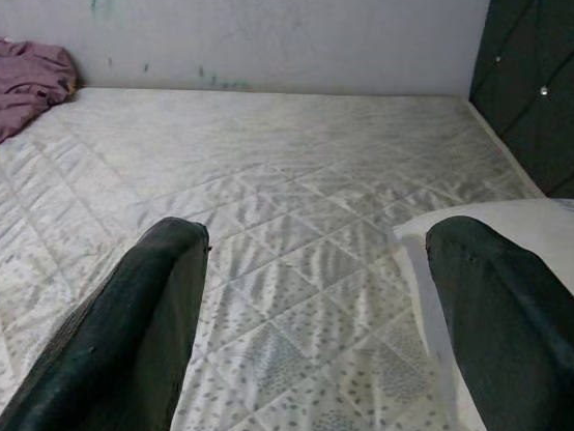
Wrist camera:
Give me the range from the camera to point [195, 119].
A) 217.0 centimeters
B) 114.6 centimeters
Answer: B
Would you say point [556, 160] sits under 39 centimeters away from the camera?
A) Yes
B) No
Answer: B
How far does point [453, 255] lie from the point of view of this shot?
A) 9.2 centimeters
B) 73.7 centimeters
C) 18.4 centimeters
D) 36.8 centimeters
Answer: A
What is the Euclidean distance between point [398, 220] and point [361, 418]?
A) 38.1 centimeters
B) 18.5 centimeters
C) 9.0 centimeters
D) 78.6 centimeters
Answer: A
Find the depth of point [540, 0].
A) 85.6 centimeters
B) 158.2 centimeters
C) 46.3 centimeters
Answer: A
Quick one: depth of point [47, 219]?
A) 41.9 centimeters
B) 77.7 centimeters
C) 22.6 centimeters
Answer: B
